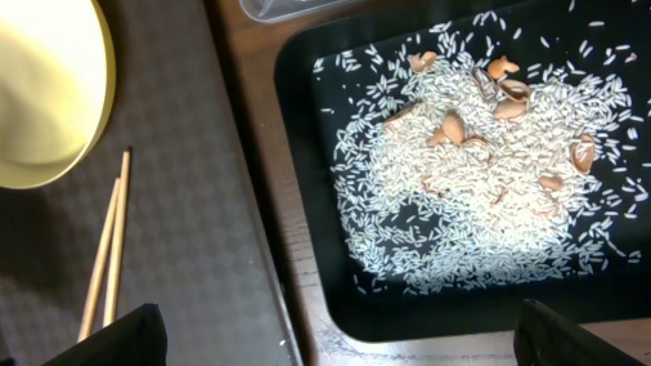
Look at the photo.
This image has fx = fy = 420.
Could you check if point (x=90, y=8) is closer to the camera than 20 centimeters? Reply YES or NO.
NO
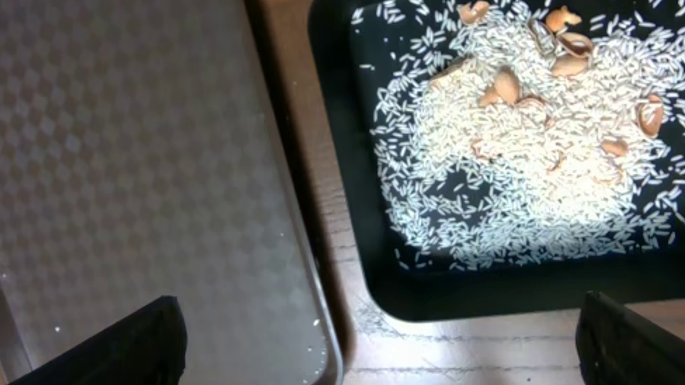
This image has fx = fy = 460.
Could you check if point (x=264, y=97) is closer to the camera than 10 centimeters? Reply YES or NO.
NO
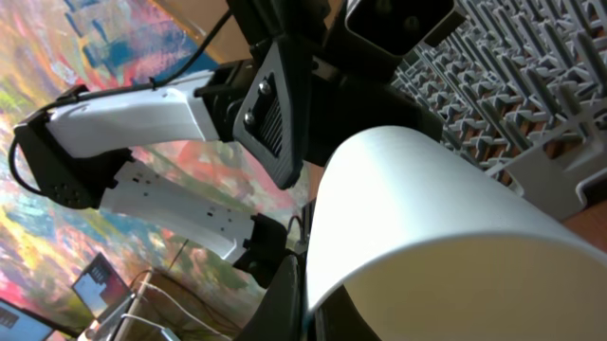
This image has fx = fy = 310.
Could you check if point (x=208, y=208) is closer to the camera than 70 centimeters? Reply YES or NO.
YES
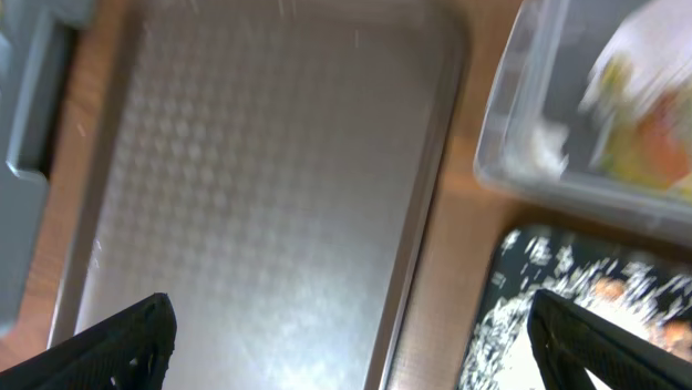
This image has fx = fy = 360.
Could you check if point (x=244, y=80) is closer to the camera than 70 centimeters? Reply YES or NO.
YES
